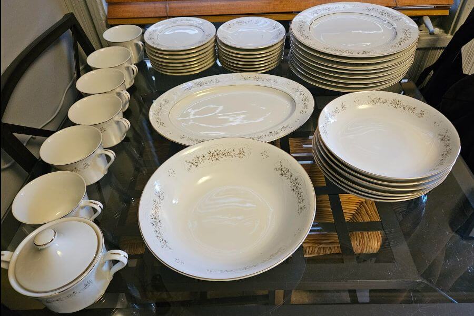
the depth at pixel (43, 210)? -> Approx. 0.565 meters
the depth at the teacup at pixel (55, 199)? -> Approx. 0.570 meters
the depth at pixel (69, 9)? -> Approx. 0.854 meters
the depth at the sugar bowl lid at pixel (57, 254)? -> Approx. 0.442 meters
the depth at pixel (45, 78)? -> Approx. 0.738 meters
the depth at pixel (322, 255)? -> Approx. 0.522 meters
